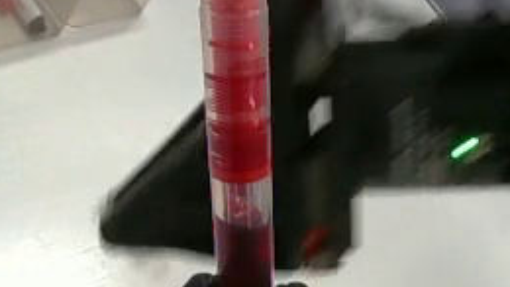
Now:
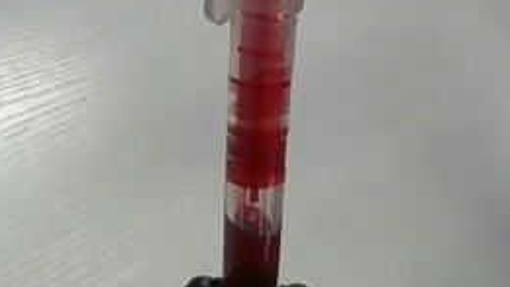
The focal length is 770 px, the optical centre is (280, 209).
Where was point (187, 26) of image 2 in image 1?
hidden
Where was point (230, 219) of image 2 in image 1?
moved
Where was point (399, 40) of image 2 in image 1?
[394, 197]
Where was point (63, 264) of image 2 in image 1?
out of view
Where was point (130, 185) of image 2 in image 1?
out of view
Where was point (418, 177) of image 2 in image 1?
out of view
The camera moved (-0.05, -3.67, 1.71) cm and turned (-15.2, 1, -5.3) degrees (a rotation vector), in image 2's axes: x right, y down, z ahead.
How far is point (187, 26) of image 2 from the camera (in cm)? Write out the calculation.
Match in image 1: hidden, so can't triangulate
Depth: about 48.1 cm
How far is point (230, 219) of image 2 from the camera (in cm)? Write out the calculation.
Match in image 1: it moved, so can't triangulate
Depth: about 12.5 cm
